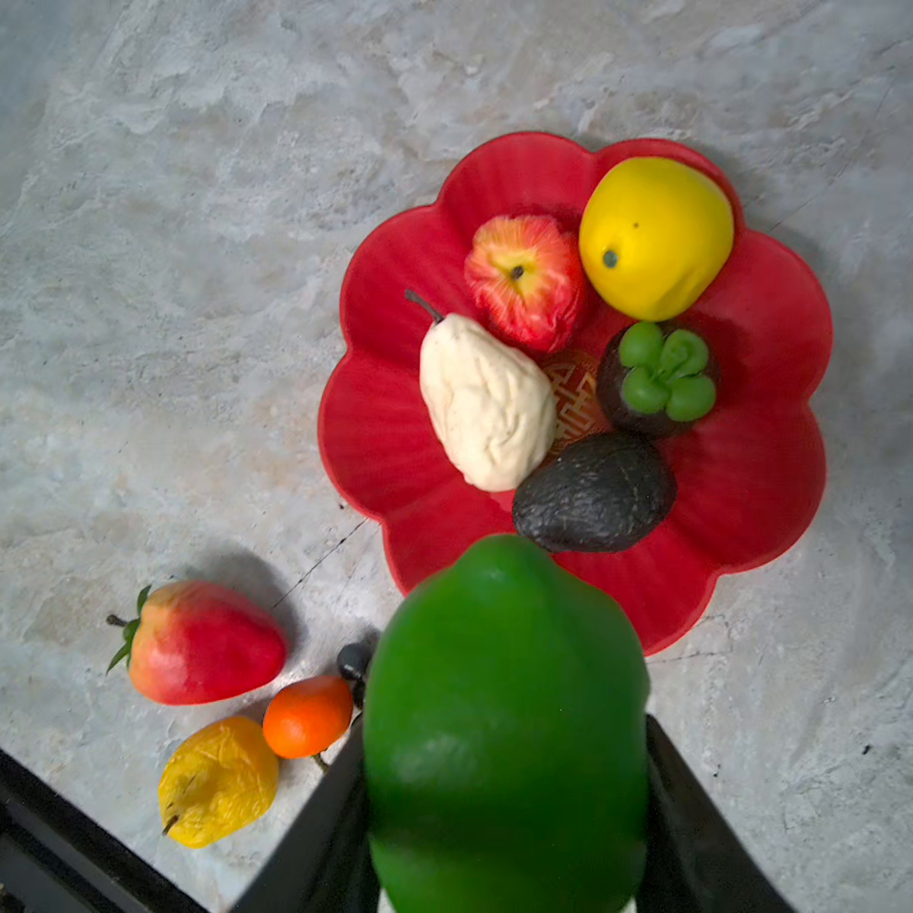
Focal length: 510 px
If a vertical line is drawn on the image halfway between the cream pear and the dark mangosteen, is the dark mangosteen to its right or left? Right
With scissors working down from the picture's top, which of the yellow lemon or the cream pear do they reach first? The yellow lemon
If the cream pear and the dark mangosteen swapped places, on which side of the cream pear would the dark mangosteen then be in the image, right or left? Left
